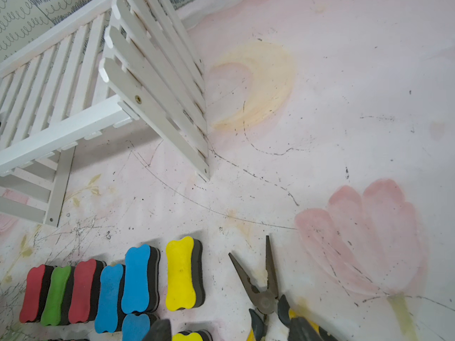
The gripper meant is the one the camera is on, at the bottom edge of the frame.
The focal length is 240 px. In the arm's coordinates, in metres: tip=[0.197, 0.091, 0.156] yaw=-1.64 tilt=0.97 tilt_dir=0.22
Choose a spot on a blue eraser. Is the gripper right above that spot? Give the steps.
Blue eraser: pixel (139, 298)
Spot straight below the gripper: (285, 324)
Error right in the picture ≈ -0.161 m
Error up in the picture ≈ 0.022 m
Picture right, in the arm's axes = (cos(yaw), sin(yaw)) = (cos(-1.64), sin(-1.64)) = (-0.069, -0.998)
Picture up, in the arm's axes = (-sin(yaw), cos(yaw)) = (0.998, -0.069)
Move = error right × picture right + error up × picture up = -0.161 × (-0.069, -0.998) + 0.022 × (0.998, -0.069) = (0.033, 0.159) m
New position = tip + move = (0.197, 0.091) + (0.033, 0.159) = (0.230, 0.250) m
Distance to move = √(0.033² + 0.159²) = 0.162 m
Lined up (within 0.02 m)? 0.162 ≥ 0.02, so no
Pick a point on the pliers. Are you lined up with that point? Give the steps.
Pliers: pixel (269, 302)
Spot straight below the gripper: (285, 324)
Error right in the picture ≈ -0.014 m
Error up in the picture ≈ 0.017 m
Picture right, in the arm's axes = (cos(yaw), sin(yaw)) = (cos(-1.64), sin(-1.64)) = (-0.069, -0.998)
Picture up, in the arm's axes = (-sin(yaw), cos(yaw)) = (0.998, -0.069)
Move = error right × picture right + error up × picture up = -0.014 × (-0.069, -0.998) + 0.017 × (0.998, -0.069) = (0.018, 0.013) m
New position = tip + move = (0.197, 0.091) + (0.018, 0.013) = (0.215, 0.104) m
Distance to move = √(0.018² + 0.013²) = 0.022 m
Lined up (within 0.02 m)? 0.022 ≥ 0.02, so no
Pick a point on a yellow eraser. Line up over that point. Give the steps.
Yellow eraser: pixel (184, 250)
Spot straight below the gripper: (285, 324)
Error right in the picture ≈ -0.104 m
Error up in the picture ≈ 0.067 m
Picture right, in the arm's axes = (cos(yaw), sin(yaw)) = (cos(-1.64), sin(-1.64)) = (-0.069, -0.998)
Picture up, in the arm's axes = (-sin(yaw), cos(yaw)) = (0.998, -0.069)
Move = error right × picture right + error up × picture up = -0.104 × (-0.069, -0.998) + 0.067 × (0.998, -0.069) = (0.074, 0.099) m
New position = tip + move = (0.197, 0.091) + (0.074, 0.099) = (0.271, 0.190) m
Distance to move = √(0.074² + 0.099²) = 0.124 m
Lined up to begin with (within 0.02 m)? 0.124 ≥ 0.02, so no
